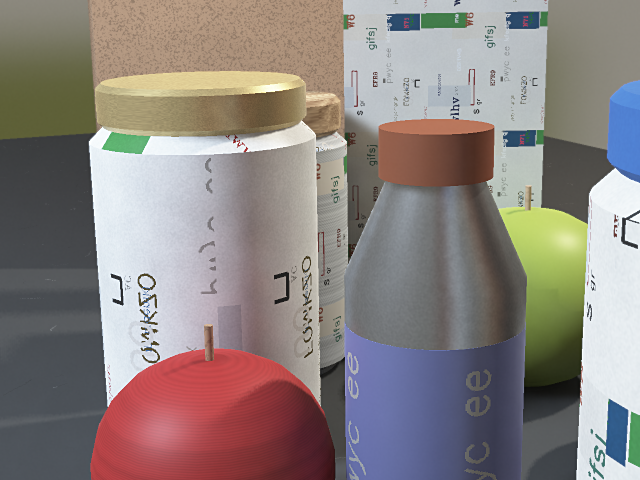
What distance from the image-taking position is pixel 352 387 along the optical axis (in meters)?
0.28

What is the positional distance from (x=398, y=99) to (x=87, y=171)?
0.56 m

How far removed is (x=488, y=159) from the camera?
265 mm

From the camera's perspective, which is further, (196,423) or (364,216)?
(364,216)

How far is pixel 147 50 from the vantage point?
61.0 cm

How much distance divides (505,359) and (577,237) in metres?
0.16

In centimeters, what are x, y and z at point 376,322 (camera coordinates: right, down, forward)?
(1.4, 2.1, 26.5)

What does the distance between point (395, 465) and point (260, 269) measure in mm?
96

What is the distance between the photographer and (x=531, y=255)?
0.41m

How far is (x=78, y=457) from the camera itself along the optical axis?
1.251 feet

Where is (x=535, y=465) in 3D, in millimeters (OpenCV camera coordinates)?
(76, 80, 369)

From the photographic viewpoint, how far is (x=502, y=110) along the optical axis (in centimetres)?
46.8

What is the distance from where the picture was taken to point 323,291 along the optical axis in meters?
0.44

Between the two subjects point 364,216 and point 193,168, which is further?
point 364,216

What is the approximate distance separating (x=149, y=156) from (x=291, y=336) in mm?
79

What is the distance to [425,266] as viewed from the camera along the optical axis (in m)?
0.26

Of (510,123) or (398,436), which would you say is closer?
(398,436)
